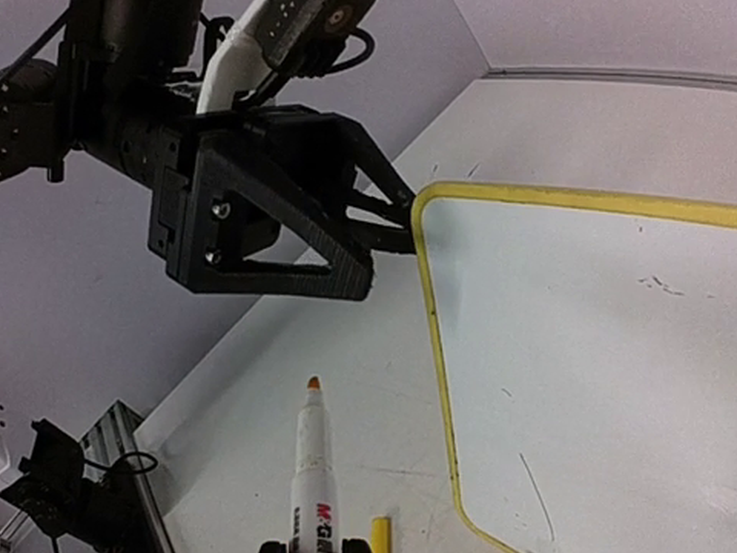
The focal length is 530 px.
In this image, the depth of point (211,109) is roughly 21.3 centimeters.
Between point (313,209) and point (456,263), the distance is 6.8 centimeters.
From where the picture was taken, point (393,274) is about 55.6 centimeters away.
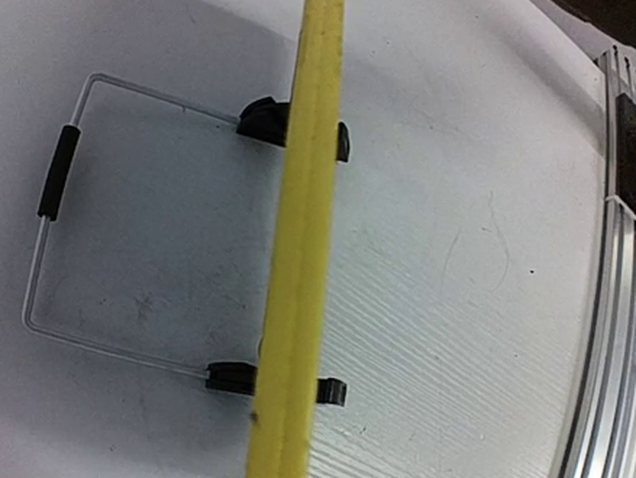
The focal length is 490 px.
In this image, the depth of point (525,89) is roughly 48.2 centimeters.
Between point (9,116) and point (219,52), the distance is 14.8 centimeters.
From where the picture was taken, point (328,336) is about 28.1 centimeters away.
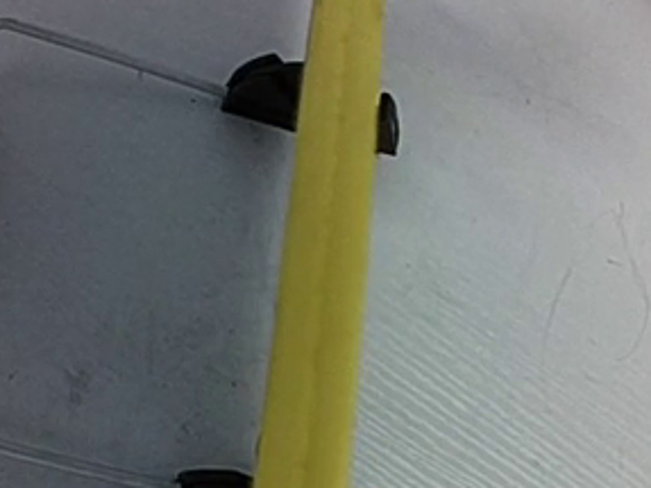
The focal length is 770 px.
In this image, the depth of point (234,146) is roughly 30.3 centimeters.
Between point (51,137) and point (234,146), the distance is 7.2 centimeters.
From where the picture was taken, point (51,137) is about 27.3 centimeters away.
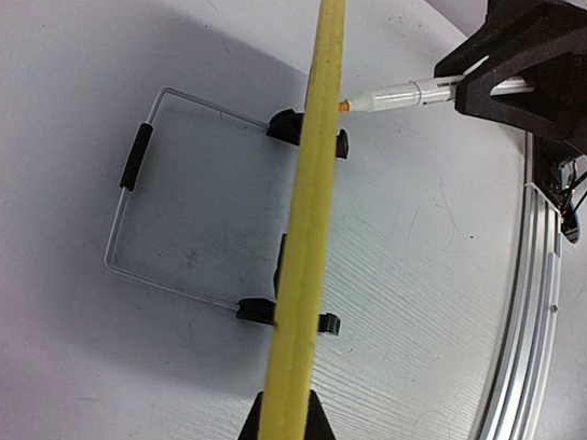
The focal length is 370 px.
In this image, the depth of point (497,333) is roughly 35.2 centimeters.
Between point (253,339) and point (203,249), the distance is 7.3 centimeters.
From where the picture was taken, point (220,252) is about 26.4 centimeters away.
